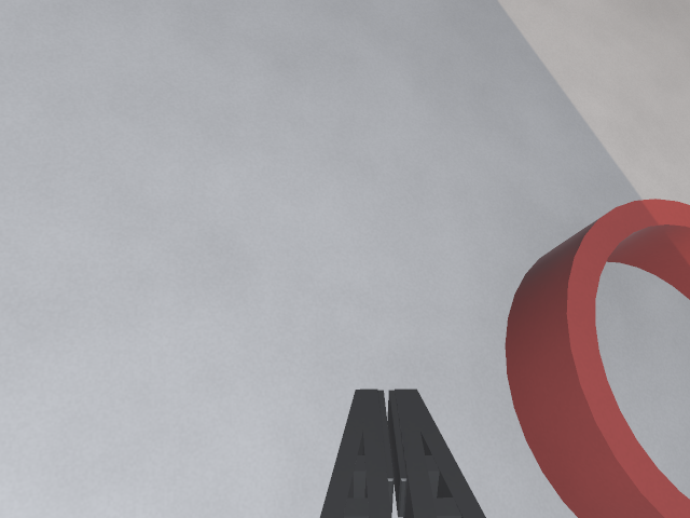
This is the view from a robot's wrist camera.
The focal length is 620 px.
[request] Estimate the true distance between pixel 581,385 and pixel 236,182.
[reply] 9.1 cm.
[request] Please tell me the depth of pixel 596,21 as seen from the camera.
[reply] 23.9 cm.
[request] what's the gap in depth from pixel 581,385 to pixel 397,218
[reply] 3.2 cm.
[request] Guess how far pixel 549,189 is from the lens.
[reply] 19.0 cm.
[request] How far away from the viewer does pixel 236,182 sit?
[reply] 15.1 cm.
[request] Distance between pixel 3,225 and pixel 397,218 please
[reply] 9.3 cm.
